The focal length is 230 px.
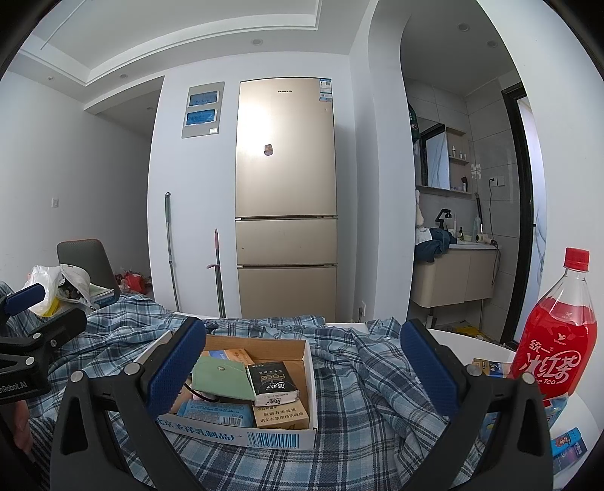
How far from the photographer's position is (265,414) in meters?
0.202

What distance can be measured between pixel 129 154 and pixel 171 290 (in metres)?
2.377

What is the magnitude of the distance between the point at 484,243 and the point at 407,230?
0.797 metres

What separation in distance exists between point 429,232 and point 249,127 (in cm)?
120.9

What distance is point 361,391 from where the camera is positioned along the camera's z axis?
0.835ft

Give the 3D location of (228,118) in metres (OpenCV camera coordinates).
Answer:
(-0.570, -1.047, 1.532)

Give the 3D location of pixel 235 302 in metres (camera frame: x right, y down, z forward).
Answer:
(-0.513, 0.394, 1.731)

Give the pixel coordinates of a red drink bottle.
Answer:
(558, 332)

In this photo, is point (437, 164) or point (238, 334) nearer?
point (238, 334)

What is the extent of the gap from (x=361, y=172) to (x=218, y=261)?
1.140 metres

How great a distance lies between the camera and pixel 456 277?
1287 millimetres

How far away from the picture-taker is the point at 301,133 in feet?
3.593

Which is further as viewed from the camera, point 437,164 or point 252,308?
point 437,164

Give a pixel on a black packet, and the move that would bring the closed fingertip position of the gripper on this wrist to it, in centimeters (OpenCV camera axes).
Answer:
[272,382], offset (-3.4, 11.0, 10.3)

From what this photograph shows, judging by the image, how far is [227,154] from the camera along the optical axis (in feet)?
5.173

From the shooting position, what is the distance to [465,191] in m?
1.624

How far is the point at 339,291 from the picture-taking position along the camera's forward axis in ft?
5.778

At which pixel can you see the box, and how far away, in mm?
[279,440], 167 mm

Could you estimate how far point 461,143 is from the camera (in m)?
1.570

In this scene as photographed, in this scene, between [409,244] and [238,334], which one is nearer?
[238,334]
